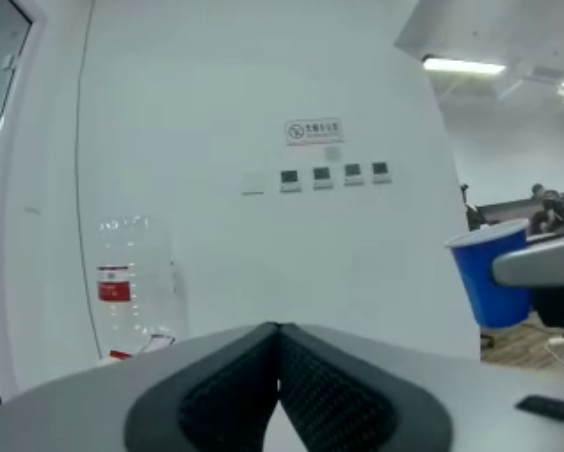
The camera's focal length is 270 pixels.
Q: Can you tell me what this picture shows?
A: A robot gripper's view of an indoor room, with a blue cup held on the right, a clear plastic bottle on the left and a pale wall with a sign and a row of small panels behind them.
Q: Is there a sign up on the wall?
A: Yes, there is.
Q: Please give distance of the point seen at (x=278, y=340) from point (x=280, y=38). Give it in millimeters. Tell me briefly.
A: Estimated: 1444 millimetres.
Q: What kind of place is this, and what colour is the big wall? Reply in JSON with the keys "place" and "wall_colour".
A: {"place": "indoor room", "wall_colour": "white"}
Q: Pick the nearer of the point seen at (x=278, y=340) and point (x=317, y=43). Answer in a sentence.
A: The point seen at (x=278, y=340) is nearer.
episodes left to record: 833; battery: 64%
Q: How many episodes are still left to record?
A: There are 833 episodes left to record.
